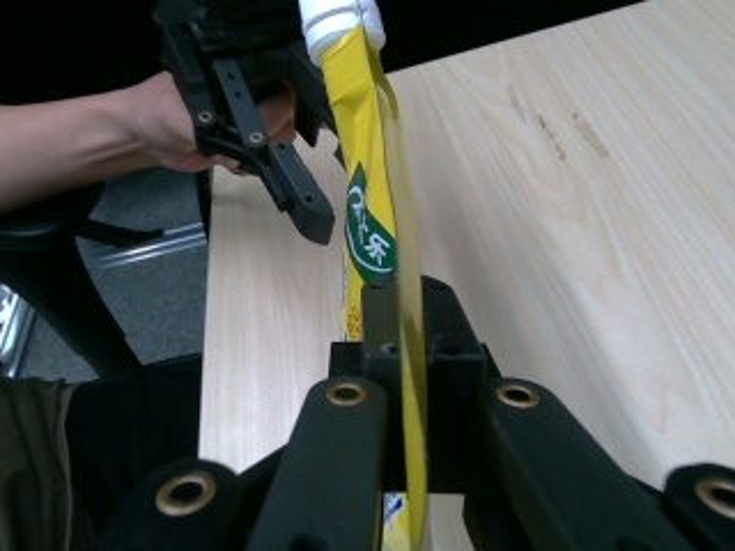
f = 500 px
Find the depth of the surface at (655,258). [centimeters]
About 29 cm.
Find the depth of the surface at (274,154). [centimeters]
About 20 cm.
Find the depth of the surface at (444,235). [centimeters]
About 33 cm.
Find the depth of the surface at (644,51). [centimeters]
About 40 cm.
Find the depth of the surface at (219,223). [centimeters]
About 38 cm.
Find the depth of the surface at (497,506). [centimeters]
About 7 cm.
